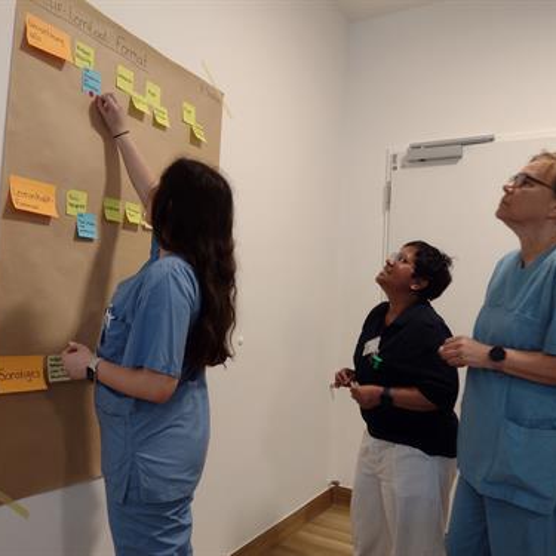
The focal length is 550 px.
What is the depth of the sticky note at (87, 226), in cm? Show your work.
Edges: (87, 212), (87, 240)
Physical size ≈ 7.7 cm
Apparent size = 240 - 212 = 28 px
Distance from the camera = focal length × physical size / apparent size = 550 × 7.7 / 28 = 151.2 cm
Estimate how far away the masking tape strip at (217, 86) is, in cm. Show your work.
Edges: (200, 61), (232, 118)
Physical size ≈ 24.7 cm
Apparent size = √((232 - 200)² + (118 - 61)²) = 65 px
Distance from the camera = focal length × physical size / apparent size = 550 × 24.7 / 65 = 209.0 cm
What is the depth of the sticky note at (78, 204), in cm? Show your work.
Edges: (74, 189), (74, 216)
Physical size ≈ 7.3 cm
Apparent size = 216 - 189 = 27 px
Distance from the camera = focal length × physical size / apparent size = 550 × 7.3 / 27 = 148.7 cm
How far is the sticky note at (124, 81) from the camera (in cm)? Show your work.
Edges: (126, 67), (124, 92)
Physical size ≈ 7.7 cm
Apparent size = √((126 - 124)² + (92 - 67)²) = 25 px
Distance from the camera = focal length × physical size / apparent size = 550 × 7.7 / 25 = 169.4 cm
